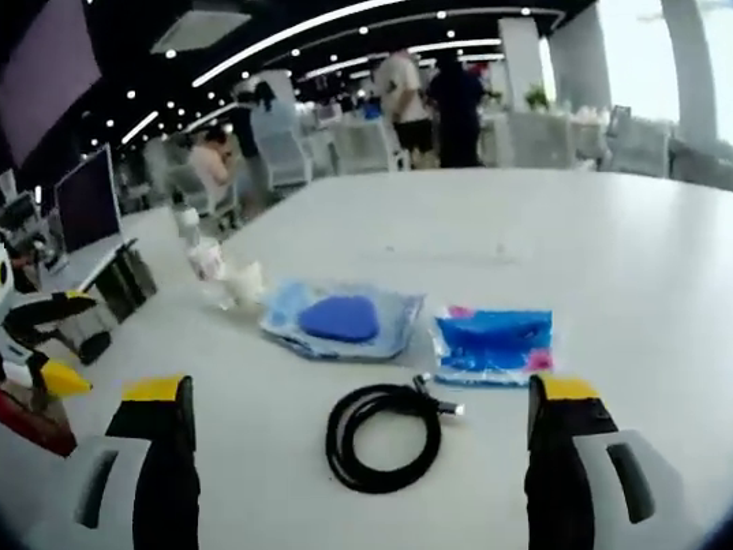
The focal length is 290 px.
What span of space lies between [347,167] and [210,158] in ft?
4.167

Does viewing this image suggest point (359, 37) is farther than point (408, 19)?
Yes

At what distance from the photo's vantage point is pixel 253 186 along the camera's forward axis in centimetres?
271.6

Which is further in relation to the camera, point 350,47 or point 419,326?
point 350,47

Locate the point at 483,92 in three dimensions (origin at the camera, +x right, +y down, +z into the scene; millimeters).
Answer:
(1040, -1565, 2001)

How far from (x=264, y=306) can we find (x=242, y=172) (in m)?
2.624

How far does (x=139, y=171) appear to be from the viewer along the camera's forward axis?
12.350 feet

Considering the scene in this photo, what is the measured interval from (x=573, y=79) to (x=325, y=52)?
4.597m

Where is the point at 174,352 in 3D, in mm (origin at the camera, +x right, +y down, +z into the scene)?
(-304, 130, 376)

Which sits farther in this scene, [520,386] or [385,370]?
[385,370]

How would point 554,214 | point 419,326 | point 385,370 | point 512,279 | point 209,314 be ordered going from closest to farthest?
point 385,370 → point 419,326 → point 512,279 → point 209,314 → point 554,214

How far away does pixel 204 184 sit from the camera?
7.284ft

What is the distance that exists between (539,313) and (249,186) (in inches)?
115.40

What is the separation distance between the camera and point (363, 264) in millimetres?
504

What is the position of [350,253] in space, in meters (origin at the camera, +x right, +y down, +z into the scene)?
(-0.031, -0.041, 0.549)

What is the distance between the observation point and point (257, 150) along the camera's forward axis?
2.547 m

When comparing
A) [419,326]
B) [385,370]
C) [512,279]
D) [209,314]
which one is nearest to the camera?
[385,370]

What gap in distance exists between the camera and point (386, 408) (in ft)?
0.859

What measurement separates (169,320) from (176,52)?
396.3 cm

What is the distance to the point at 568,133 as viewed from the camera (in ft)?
4.072

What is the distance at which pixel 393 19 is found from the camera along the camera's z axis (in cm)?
352.2

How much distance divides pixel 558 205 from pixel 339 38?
5437 millimetres

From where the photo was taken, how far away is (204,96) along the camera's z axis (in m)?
3.948
